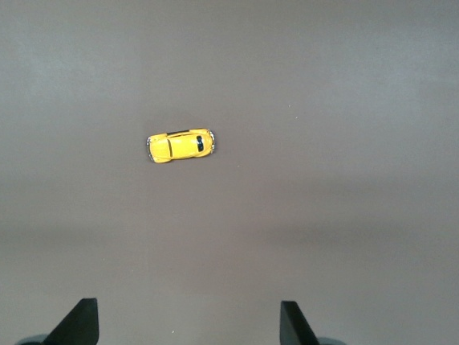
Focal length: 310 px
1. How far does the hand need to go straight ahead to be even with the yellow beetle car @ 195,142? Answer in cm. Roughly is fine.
36cm
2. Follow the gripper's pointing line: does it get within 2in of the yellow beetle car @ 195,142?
Nope
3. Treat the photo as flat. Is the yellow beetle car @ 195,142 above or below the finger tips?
Above
